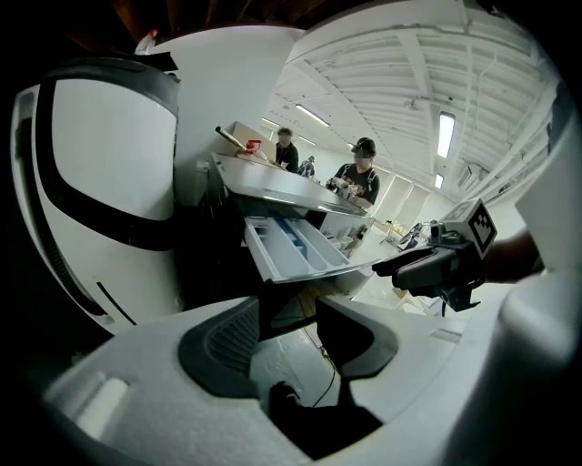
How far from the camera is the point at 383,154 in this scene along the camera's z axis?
411.3cm

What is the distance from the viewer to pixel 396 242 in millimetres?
4412

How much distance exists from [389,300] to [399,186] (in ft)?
17.114

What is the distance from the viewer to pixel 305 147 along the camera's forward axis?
6268mm

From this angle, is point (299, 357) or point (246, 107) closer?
point (299, 357)

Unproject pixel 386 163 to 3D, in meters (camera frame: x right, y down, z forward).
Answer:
(3.933, -2.704, 4.570)

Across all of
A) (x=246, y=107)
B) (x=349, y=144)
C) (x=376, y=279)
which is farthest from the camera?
(x=349, y=144)

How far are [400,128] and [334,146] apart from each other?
353.0cm

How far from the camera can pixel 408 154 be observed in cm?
293.9

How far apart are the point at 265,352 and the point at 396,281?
2.828 feet

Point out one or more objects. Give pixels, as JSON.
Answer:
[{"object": "drawer", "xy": [296, 248]}]

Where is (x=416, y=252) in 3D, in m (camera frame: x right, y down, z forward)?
(0.219, 0.039, 0.186)

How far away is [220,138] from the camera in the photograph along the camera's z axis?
1190mm

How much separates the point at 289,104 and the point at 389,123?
273.2 centimetres

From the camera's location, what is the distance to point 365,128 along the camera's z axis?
120.20 inches

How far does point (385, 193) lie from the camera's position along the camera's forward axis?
5187 mm

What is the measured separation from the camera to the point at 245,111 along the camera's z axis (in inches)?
45.25

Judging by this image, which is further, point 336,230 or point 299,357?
point 299,357
